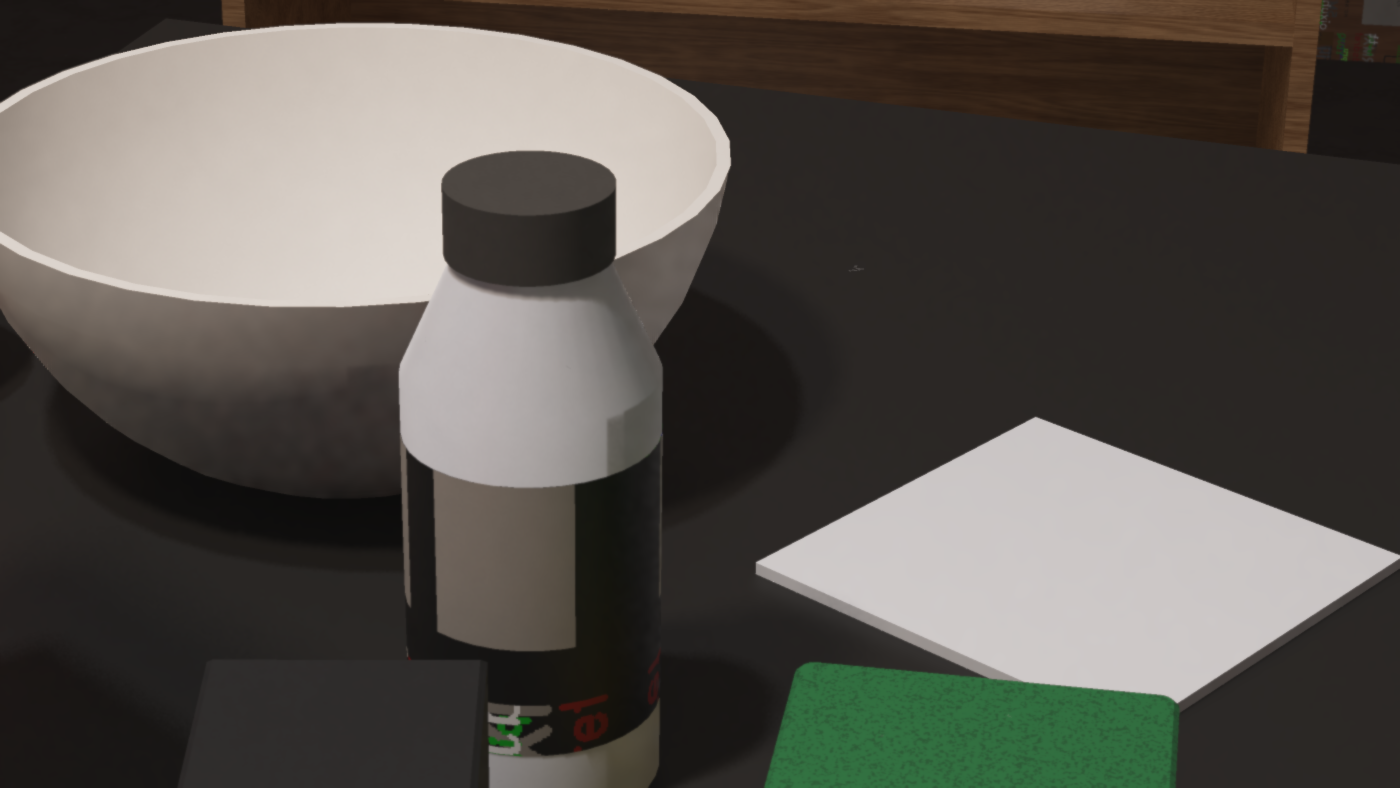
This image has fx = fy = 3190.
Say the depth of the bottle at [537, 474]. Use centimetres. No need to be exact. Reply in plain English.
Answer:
The bottle at [537, 474] has a depth from the camera of 54 cm.
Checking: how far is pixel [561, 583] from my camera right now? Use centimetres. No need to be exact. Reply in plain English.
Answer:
From the viewpoint of this photo, pixel [561, 583] is 55 cm away.
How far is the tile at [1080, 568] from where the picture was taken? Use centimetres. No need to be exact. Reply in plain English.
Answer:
In this image, the depth of the tile at [1080, 568] is roughly 66 cm.
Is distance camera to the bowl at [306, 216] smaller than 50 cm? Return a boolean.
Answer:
False
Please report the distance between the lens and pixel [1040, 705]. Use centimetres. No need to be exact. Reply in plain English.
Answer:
The distance between the camera and pixel [1040, 705] comes out to 55 cm.
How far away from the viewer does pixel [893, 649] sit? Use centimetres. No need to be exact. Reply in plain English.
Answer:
Pixel [893, 649] lies at roughly 63 cm from the camera.
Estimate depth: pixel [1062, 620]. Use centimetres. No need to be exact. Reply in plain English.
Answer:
Pixel [1062, 620] sits 64 cm from the camera.
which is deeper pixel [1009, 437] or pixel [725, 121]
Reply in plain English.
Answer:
Out of pixel [1009, 437] and pixel [725, 121], the one further from the camera is pixel [725, 121].
